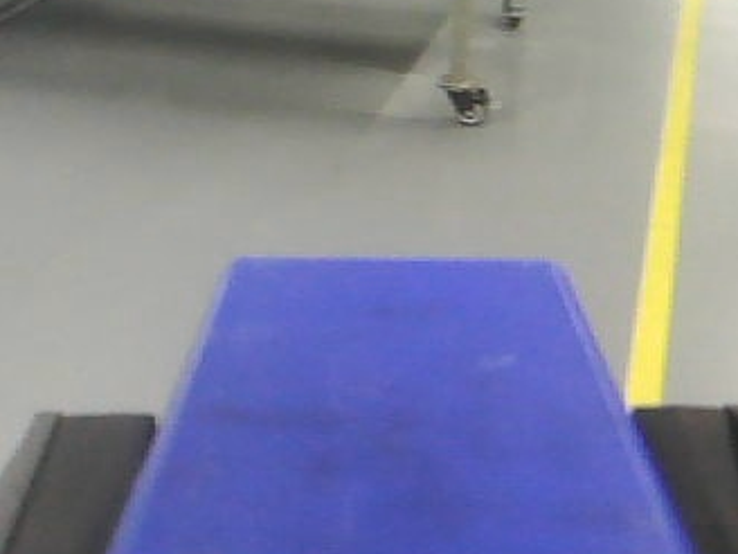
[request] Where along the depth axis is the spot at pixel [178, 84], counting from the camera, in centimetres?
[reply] Roughly 276.4 cm from the viewpoint.
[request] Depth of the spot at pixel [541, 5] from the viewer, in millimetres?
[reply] 3236 mm, roughly.
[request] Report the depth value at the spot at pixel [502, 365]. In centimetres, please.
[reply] Around 10.3 cm.
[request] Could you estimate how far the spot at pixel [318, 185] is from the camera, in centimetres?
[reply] Somewhere near 231.1 cm.
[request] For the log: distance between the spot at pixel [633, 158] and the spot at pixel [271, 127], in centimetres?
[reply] Roughly 82.1 cm in a straight line.
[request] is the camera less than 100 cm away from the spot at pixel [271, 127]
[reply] Nope
